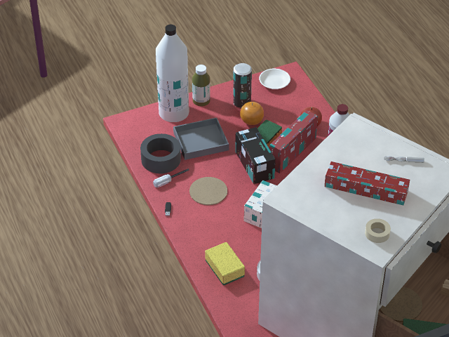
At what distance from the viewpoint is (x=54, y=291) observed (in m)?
3.77

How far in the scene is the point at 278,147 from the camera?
10.332ft

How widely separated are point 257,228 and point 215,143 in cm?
34.0

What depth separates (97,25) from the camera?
4756 millimetres

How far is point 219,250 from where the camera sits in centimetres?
295.5

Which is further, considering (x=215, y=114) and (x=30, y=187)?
(x=30, y=187)

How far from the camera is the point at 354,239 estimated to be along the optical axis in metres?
2.46

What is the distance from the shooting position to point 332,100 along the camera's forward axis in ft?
14.55

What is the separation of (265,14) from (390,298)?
8.162ft

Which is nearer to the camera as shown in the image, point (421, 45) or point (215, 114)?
point (215, 114)

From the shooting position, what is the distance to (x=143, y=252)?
12.767ft

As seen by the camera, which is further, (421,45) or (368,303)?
(421,45)

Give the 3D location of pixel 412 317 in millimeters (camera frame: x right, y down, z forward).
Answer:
(430, 342, 2654)

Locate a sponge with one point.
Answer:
(224, 263)

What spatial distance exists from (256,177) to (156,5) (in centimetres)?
186.7

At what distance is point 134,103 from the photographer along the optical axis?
4.42m

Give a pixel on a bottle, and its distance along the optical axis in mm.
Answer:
(200, 86), 3348 mm

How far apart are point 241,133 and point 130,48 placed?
155.0 centimetres

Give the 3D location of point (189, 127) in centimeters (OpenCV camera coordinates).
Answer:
(-10.0, -11.8, 332.2)
